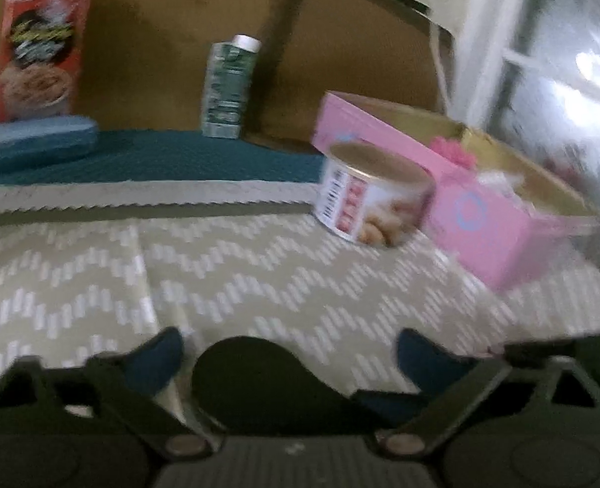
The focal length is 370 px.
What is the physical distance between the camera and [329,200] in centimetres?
26.8

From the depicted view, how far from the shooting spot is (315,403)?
12.7 cm

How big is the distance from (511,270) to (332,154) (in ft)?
0.515

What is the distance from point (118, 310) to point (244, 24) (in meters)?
0.419

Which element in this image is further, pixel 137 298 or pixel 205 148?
pixel 205 148

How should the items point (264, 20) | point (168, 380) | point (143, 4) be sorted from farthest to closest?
1. point (264, 20)
2. point (143, 4)
3. point (168, 380)

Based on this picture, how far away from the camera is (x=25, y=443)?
4.8 centimetres

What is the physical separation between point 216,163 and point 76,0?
0.219 meters

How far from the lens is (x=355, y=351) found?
17.7 cm

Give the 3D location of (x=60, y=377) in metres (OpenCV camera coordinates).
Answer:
(-0.062, 0.035, 0.078)

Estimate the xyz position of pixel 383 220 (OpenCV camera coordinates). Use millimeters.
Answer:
(59, -16, 257)

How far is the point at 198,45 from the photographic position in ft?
1.362

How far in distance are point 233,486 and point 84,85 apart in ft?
1.540

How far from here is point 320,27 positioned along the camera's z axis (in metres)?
0.460

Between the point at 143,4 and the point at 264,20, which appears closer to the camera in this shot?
the point at 143,4

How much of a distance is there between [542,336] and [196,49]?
0.483 metres

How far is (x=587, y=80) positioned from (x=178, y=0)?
65.1 cm

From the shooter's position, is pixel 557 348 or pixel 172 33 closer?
pixel 557 348

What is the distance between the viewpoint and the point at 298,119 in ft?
1.706

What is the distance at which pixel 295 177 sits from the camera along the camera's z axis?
351mm

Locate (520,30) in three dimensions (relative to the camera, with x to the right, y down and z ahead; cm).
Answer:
(43.0, -41.5, 54.0)

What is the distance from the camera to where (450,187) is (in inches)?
10.71

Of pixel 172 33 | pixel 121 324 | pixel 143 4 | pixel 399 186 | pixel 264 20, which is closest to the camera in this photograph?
pixel 121 324
